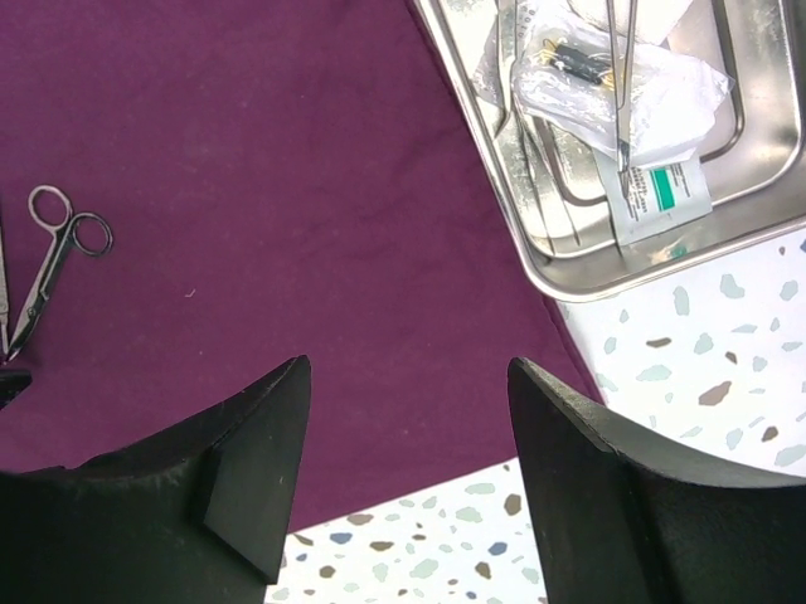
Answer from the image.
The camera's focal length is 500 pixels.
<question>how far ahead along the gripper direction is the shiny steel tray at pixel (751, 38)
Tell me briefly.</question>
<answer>Approximately 16.4 cm.</answer>
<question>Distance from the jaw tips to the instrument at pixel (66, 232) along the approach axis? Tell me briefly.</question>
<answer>Approx. 14.4 cm.</answer>
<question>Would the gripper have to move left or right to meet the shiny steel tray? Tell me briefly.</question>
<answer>For the shiny steel tray, it's right.</answer>
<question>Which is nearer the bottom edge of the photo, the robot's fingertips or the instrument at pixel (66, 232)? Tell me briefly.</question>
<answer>The robot's fingertips are nearer the bottom of the photo than the instrument at pixel (66, 232).</answer>
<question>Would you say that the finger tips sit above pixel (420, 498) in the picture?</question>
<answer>Yes.</answer>
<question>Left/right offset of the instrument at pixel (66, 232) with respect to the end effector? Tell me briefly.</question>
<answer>20.9 cm left, roughly.</answer>
